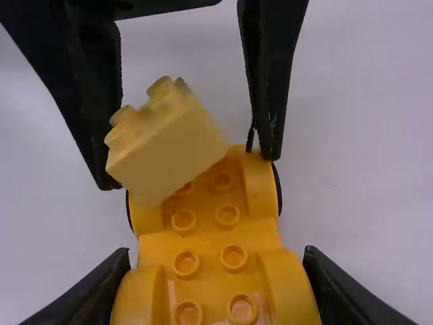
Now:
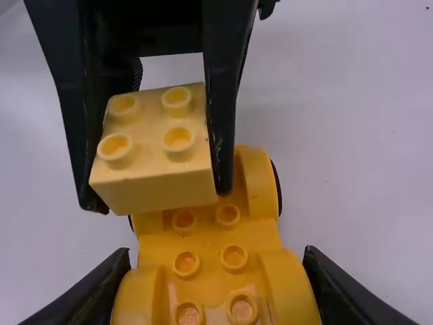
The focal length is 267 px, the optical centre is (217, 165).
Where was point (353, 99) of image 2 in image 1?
[360, 100]
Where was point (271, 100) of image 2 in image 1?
hidden
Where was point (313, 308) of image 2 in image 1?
on the gripper
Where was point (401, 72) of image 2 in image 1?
[409, 73]
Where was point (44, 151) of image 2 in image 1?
[45, 147]
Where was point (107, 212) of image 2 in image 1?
moved
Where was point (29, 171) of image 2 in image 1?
[29, 168]
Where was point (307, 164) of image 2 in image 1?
[314, 165]
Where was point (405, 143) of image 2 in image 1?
[414, 145]
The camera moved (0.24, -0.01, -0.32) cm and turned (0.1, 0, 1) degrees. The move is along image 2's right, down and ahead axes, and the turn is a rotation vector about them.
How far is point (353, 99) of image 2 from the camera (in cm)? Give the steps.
In image 1: (360, 100)
Lens distortion: small
With the camera's turn undone = (360, 100) rotated by (-0.1, 0, -1) degrees = (359, 98)
Shift in x = 359 - 353 = 6 px, too small to triangulate
Estimated depth ≈ 17.4 cm
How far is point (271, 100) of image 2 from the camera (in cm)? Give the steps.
In image 1: hidden, so can't triangulate
Estimated depth ≈ 18.2 cm
